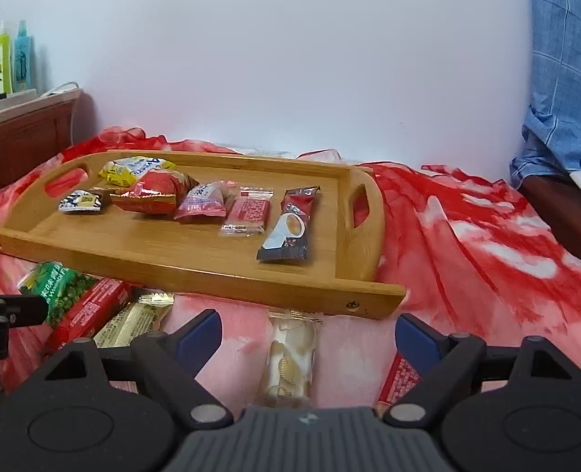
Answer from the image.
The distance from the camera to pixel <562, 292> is two hundred fifty-four millimetres.
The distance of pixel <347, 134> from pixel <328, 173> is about two hundred fifty millimetres.
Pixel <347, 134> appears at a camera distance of six hundred thirty-seven millimetres.
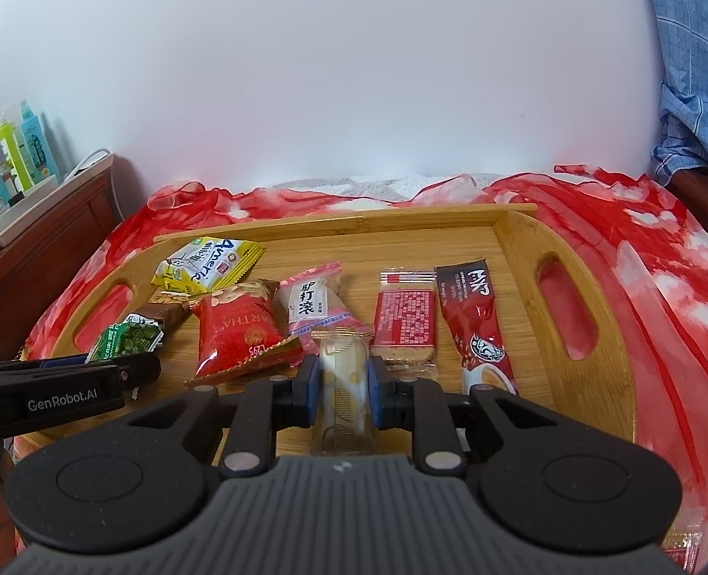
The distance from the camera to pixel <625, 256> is two hundred thirteen millimetres.
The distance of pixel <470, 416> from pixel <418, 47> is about four hundred seventy-two millimetres.
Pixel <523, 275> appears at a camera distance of two hundred sixteen millimetres.
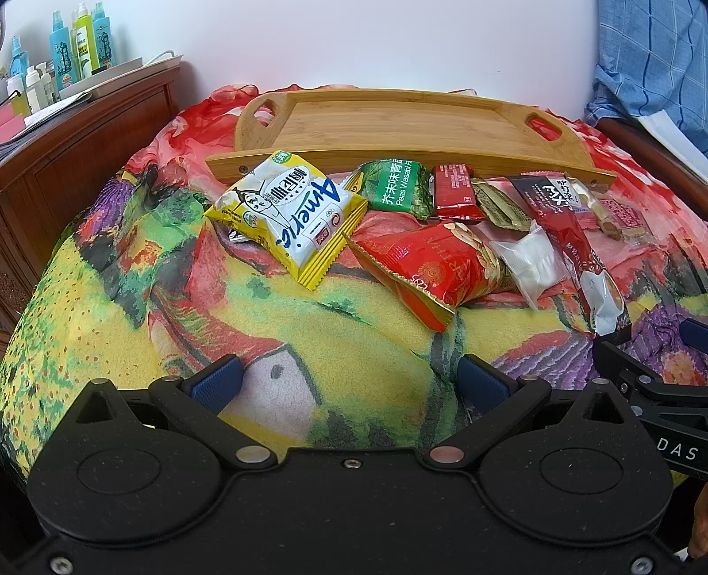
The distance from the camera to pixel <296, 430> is one hundred thirty-two millimetres.
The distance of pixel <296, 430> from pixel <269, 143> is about two hundred sixty-one millimetres.
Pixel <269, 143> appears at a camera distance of two hundred ninety-four millimetres.
